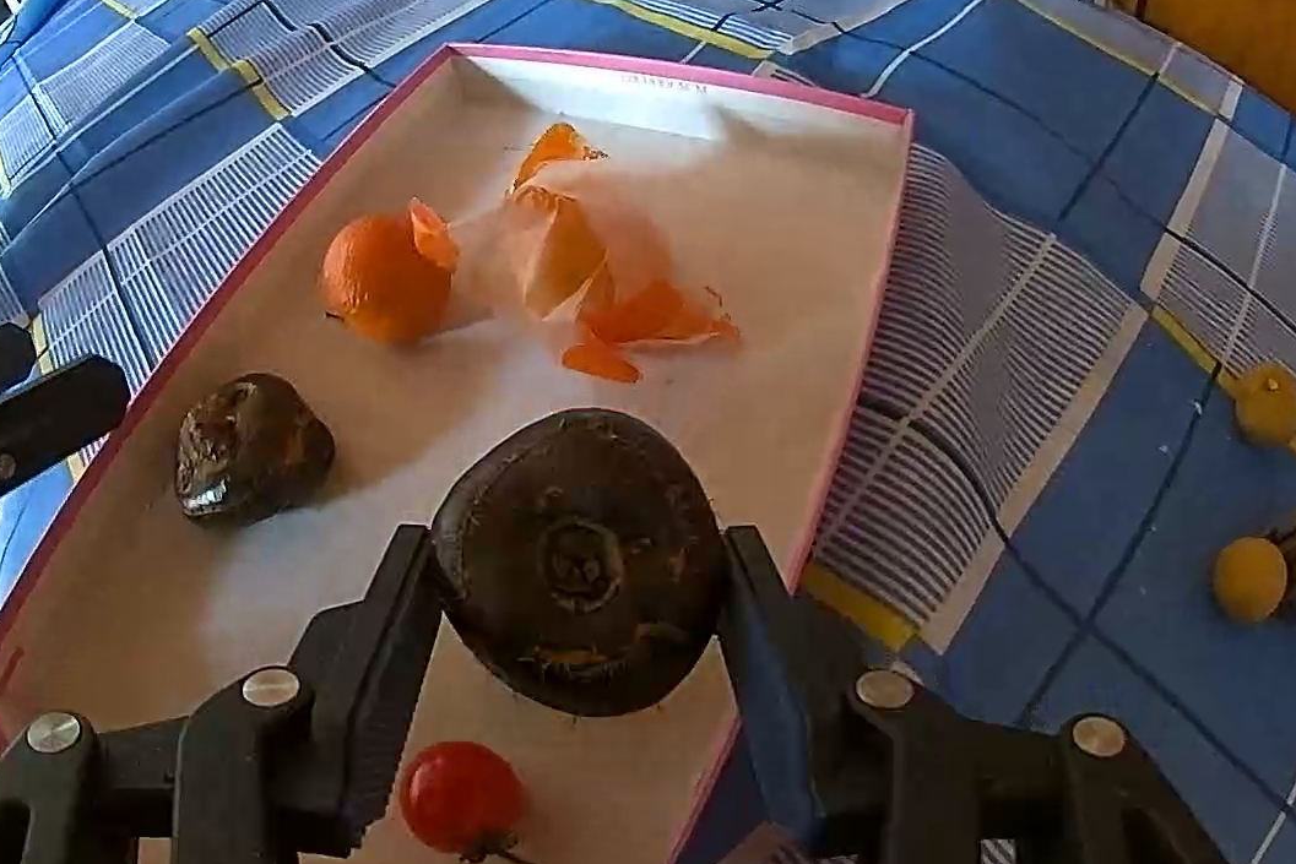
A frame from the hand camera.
Between the dark round fruit near column 580, row 557 and the small red fruit near column 465, row 800, the greater distance from the camera belongs to the small red fruit.
To fit around the dark round fruit near column 580, row 557, the fingers should spread 4.1 centimeters.
Seen from the camera, the blue checked cloth lies at a depth of 21.8 centimeters.
